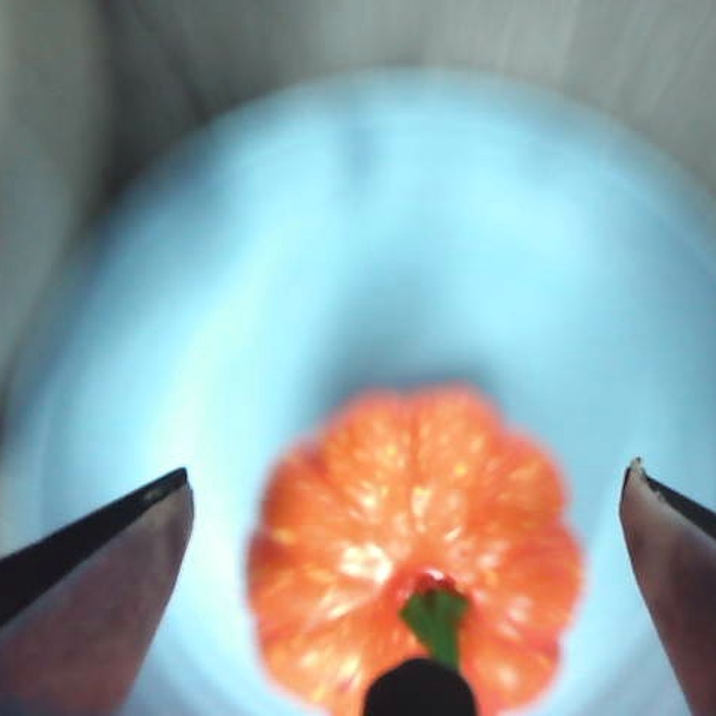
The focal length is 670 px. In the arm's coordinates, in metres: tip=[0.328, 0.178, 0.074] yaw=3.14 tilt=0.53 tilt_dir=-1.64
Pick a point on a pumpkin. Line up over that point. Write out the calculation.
Pumpkin: at (419, 560)
Where the gripper would land: (407, 485)
Offset right in the picture: about 0.003 m
Offset up in the picture: about -0.015 m
Picture right, in the arm's axes = (cos(yaw), sin(yaw)) = (cos(3.14), sin(3.14)) = (-1.000, 0.002)
Picture up, in the arm's axes = (-sin(yaw), cos(yaw)) = (-0.002, -1.000)
Move = offset right * picture right + offset up * picture up = 0.003 * (-1.000, 0.002) + (-0.015) * (-0.002, -1.000) = (-0.003, 0.015) m
New position = tip + move = (0.328, 0.178) + (-0.003, 0.015) = (0.325, 0.193) m
Distance to move = sqrt((-0.003)^2 + 0.015^2) = 0.015 m
Lined up already (within 0.02 m)? 0.015 < 0.02, so yes
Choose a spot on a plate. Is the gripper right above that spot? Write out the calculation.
Plate: at (412, 254)
Where the gripper would land: (407, 485)
Offset right in the picture: about 0.003 m
Offset up in the picture: about 0.065 m
Picture right, in the arm's axes = (cos(yaw), sin(yaw)) = (cos(3.14), sin(3.14)) = (-1.000, 0.002)
Picture up, in the arm's axes = (-sin(yaw), cos(yaw)) = (-0.002, -1.000)
Move = offset right * picture right + offset up * picture up = 0.003 * (-1.000, 0.002) + 0.065 * (-0.002, -1.000) = (-0.003, -0.065) m
New position = tip + move = (0.328, 0.178) + (-0.003, -0.065) = (0.325, 0.113) m
Distance to move = sqrt((-0.003)^2 + (-0.065)^2) = 0.065 m
Lined up (within 0.02 m)? 0.065 >= 0.02, so no
